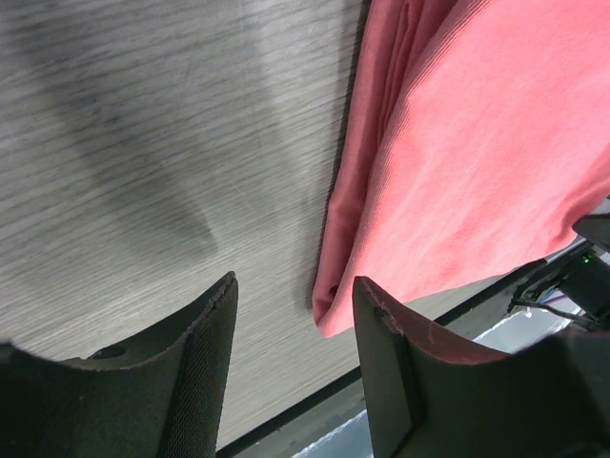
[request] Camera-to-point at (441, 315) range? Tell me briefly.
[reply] Somewhere near 389 millimetres.
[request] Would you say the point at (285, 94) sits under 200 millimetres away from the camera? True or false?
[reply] True.
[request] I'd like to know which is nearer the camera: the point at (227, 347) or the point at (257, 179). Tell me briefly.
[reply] The point at (227, 347) is the nearer one.
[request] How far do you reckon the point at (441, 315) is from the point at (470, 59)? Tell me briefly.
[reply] Around 315 millimetres.
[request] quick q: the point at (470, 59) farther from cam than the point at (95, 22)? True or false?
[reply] True.
